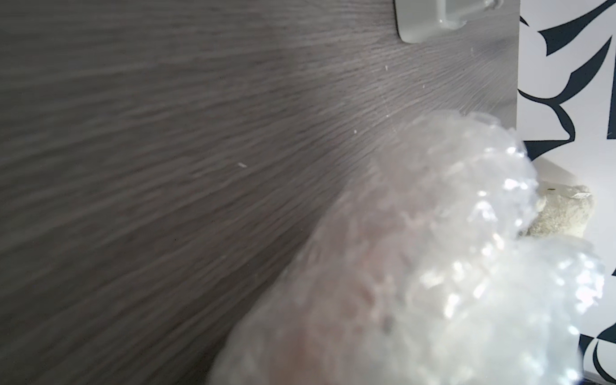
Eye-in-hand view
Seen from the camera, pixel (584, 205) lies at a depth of 47.8 cm.
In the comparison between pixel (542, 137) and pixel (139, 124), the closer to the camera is pixel (139, 124).
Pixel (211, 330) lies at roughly 8.7 cm from the camera.
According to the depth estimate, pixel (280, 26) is 9.6 cm from the camera.
